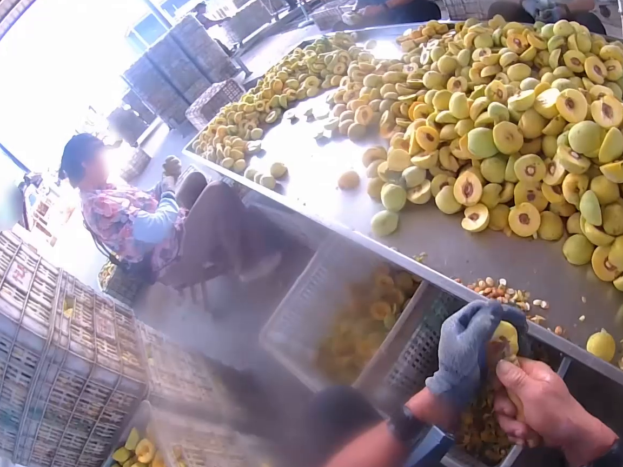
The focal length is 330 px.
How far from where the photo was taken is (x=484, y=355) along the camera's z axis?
320mm

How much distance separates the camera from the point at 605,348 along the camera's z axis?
323mm

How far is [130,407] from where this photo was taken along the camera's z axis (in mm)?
666

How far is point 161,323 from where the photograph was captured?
2.090 meters

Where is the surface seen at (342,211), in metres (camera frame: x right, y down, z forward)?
(0.076, -0.056, 0.836)

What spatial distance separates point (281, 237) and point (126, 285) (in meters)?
1.656

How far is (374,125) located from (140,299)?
2.034 m

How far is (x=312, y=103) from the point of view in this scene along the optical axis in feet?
4.376

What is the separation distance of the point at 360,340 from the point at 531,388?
683mm

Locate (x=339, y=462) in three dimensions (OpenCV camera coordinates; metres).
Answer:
(0.023, 0.260, 0.314)

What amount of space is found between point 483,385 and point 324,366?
0.731 metres

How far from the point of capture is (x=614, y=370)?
11.22 inches

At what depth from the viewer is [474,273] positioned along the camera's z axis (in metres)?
0.554

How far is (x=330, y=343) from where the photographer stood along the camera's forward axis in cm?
100.7

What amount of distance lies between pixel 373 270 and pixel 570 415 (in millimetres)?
759

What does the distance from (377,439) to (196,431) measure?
57.2 centimetres

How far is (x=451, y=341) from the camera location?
0.342 m

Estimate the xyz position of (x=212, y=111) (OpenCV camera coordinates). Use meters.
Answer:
(-0.741, -0.889, 2.239)
